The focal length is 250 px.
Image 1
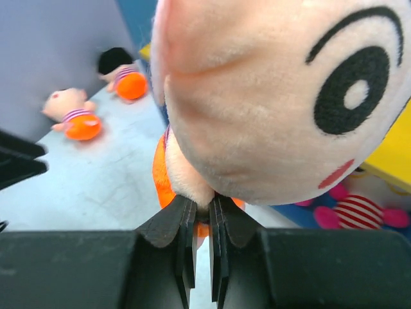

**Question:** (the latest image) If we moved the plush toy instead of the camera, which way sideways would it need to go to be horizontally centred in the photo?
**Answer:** right

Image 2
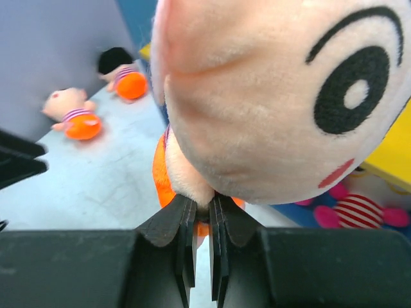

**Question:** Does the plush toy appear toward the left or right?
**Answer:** left

